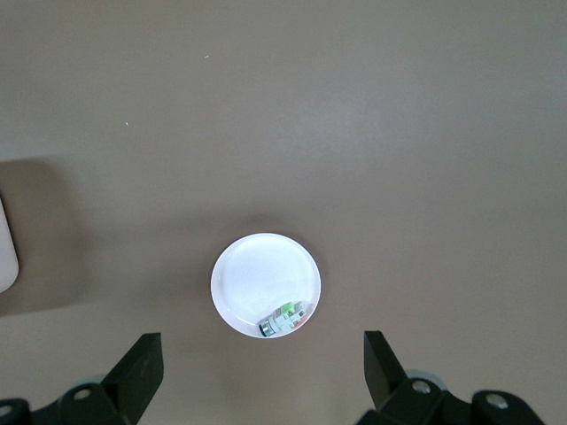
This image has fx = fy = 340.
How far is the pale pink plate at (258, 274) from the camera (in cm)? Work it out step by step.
Actual size ≈ 18.6 cm
Edges: (210, 285), (321, 285)
Size in the image = 321 - 210 = 111 px
Depth = focal length × actual size / size in the image = 340 × 18.6 / 111 = 57.0 cm
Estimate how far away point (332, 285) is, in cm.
59.3
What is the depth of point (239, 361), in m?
0.61
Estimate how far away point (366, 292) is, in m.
0.60
